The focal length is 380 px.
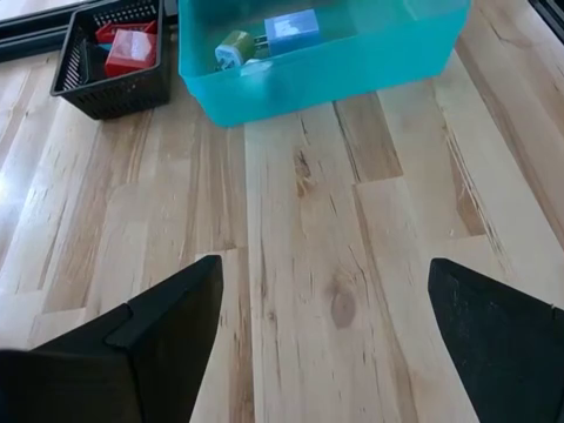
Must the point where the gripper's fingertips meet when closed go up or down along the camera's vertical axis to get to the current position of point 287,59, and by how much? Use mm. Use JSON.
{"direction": "up", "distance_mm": 148}

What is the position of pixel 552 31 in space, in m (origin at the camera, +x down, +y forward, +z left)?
(-0.179, 0.368, -0.269)

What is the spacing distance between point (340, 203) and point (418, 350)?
124mm

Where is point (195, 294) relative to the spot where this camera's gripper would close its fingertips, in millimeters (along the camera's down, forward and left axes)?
(-2, -25, 32)

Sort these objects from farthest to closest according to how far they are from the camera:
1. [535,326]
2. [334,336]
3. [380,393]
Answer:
1. [334,336]
2. [380,393]
3. [535,326]

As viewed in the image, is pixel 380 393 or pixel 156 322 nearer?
pixel 156 322

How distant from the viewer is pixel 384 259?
27.5 cm

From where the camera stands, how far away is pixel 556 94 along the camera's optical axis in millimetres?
325

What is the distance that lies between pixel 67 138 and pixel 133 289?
216 millimetres

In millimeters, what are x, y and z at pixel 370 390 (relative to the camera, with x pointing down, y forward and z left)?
(110, 231, -55)

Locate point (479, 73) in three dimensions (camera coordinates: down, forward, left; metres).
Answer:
(-0.132, 0.357, -0.189)

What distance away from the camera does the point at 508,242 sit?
0.264 metres

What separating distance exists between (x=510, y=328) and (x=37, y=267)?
1.191 feet

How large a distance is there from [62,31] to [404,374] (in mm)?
564

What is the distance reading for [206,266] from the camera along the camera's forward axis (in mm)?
99

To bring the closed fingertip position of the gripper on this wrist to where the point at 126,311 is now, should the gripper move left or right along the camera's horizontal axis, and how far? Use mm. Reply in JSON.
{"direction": "left", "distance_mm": 43}

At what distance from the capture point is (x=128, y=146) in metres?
0.392

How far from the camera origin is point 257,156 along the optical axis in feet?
1.154

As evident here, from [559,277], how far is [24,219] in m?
0.446

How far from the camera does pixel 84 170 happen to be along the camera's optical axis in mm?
383

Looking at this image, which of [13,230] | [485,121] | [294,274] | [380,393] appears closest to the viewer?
[380,393]

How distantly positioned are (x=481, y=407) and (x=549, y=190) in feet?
0.849

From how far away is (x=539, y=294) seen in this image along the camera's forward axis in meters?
0.241

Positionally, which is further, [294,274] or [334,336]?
[294,274]

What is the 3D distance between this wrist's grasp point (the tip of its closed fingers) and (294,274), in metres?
0.175

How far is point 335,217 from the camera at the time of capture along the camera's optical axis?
0.302 m

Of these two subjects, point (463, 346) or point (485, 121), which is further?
point (485, 121)
